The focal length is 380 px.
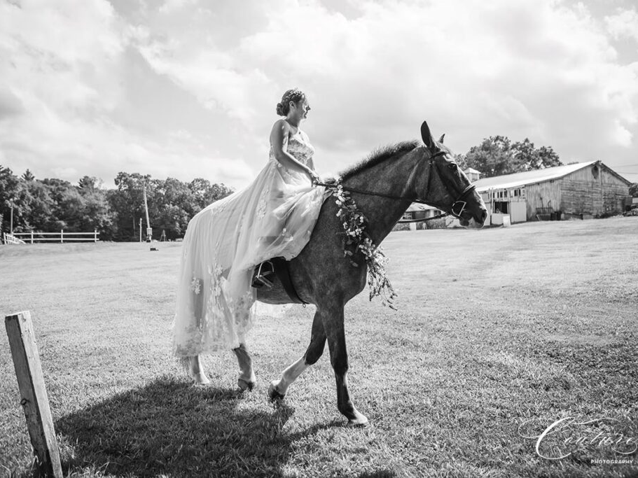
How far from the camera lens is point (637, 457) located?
3.39 meters

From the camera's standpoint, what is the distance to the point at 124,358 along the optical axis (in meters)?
6.77

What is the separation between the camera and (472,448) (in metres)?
3.71

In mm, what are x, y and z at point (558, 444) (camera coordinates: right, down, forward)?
(2305, 1984, 3683)

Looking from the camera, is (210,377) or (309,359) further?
(210,377)

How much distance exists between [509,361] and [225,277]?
4.50m

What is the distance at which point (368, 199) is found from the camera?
14.9ft

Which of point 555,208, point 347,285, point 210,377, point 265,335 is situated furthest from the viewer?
point 555,208

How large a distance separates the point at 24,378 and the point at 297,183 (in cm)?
358

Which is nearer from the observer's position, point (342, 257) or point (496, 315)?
point (342, 257)

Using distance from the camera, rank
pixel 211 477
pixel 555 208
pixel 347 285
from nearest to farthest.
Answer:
pixel 211 477 → pixel 347 285 → pixel 555 208

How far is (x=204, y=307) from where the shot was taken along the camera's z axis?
18.0 ft

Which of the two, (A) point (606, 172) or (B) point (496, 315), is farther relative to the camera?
(A) point (606, 172)

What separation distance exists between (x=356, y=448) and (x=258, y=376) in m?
2.45

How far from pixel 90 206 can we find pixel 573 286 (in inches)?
3078

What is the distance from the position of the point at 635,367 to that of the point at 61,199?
287 ft

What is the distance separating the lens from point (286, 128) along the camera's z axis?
480 cm

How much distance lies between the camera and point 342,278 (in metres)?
4.34

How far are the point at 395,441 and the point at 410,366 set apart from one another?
6.95ft

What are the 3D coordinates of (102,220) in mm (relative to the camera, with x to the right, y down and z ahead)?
(-40451, -3400, 69370)

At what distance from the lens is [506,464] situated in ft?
11.2

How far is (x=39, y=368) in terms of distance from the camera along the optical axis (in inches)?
126

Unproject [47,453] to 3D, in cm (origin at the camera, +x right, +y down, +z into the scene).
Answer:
(-232, 184, 316)
